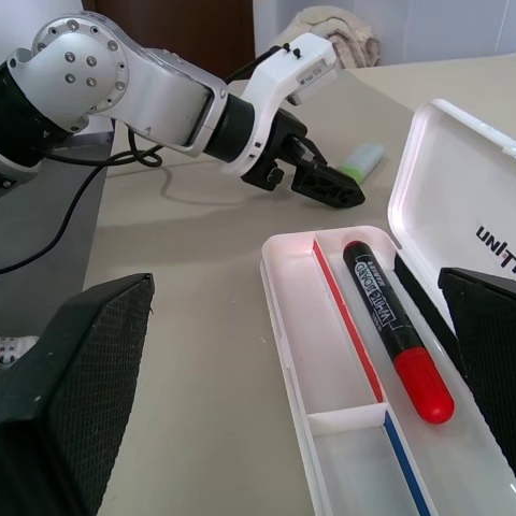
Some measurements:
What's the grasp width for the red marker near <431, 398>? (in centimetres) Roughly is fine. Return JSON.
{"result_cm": 2}
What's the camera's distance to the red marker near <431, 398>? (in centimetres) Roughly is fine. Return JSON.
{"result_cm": 20}
